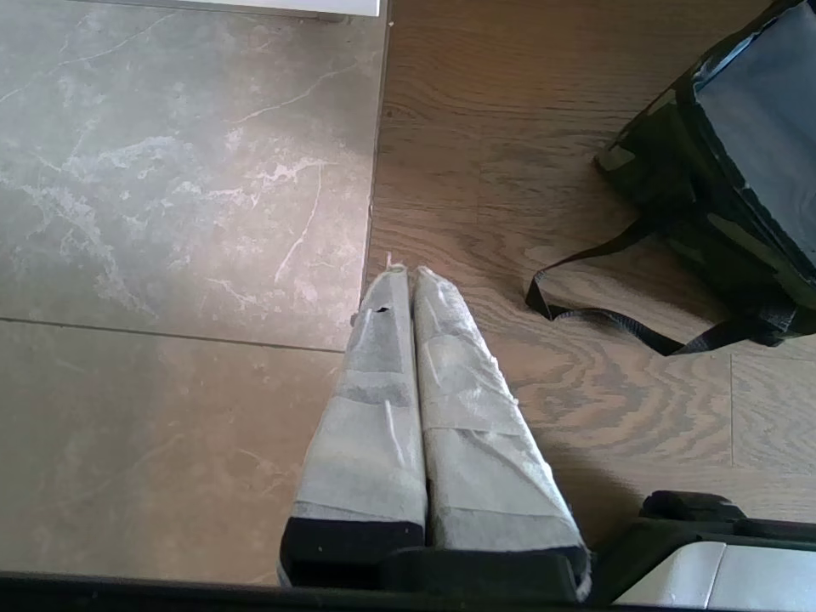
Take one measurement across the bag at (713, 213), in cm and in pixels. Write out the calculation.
Actual span ≈ 29.8 cm
Opposite edges: (713, 48), (713, 348)
Span in the image = 348 - 48 = 300 px
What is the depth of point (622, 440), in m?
0.61
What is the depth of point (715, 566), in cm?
35.1
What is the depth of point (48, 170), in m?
0.64
